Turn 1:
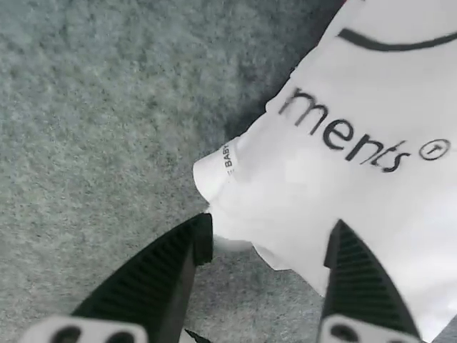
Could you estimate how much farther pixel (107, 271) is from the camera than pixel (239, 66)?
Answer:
0.076 metres
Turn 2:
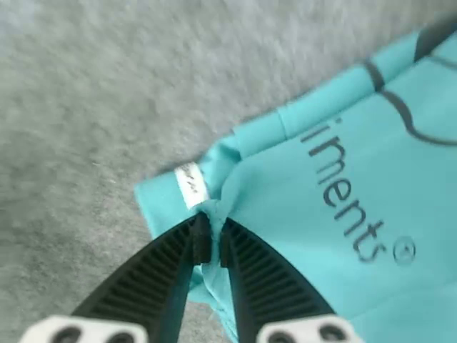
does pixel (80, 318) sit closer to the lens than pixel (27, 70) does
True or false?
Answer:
true
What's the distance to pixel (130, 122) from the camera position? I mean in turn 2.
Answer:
0.146 metres
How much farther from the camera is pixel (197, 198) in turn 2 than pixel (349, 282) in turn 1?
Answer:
0.054 metres
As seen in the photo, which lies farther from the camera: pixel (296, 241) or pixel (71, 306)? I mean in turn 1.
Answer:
pixel (71, 306)
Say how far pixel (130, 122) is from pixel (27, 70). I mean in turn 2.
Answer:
0.048 metres
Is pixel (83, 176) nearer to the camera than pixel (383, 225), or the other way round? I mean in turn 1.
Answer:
pixel (383, 225)
